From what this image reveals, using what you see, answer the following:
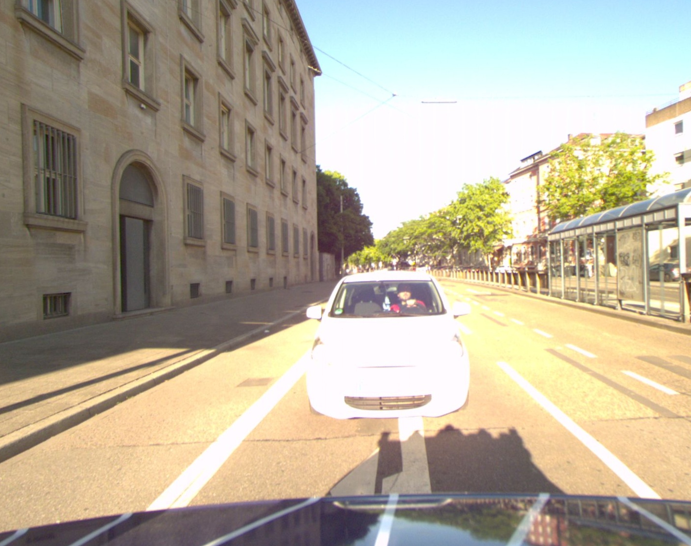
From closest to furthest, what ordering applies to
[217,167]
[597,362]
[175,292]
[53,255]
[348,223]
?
[597,362] → [53,255] → [175,292] → [217,167] → [348,223]

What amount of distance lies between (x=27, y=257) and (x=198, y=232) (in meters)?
7.72

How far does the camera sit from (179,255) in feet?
52.3

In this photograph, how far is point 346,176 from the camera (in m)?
62.7

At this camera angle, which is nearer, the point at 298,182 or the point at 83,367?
the point at 83,367

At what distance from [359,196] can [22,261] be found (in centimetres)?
5526

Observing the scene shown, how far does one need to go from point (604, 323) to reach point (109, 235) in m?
12.9

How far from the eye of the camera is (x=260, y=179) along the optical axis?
2495 cm

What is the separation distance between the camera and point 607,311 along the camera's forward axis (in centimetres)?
1213

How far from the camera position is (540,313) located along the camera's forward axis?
13.4 m

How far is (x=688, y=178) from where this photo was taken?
35.4 m

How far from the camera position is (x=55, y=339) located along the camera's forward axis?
1026 centimetres

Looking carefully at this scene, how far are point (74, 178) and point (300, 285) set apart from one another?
23542 millimetres

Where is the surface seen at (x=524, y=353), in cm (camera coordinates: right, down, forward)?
(328, 147, 776)

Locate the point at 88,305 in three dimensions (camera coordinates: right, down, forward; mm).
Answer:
(-6083, 781, 11466)

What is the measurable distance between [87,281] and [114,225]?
1741mm

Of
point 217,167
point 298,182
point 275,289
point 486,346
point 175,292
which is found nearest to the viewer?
point 486,346

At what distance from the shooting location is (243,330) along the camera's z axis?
12024 mm

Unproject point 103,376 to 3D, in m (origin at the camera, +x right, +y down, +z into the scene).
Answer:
(-3.62, 1.57, 7.24)

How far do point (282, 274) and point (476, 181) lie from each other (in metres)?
45.8

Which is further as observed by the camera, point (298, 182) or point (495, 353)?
point (298, 182)

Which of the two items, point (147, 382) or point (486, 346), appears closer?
point (147, 382)

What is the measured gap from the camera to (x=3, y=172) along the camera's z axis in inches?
364
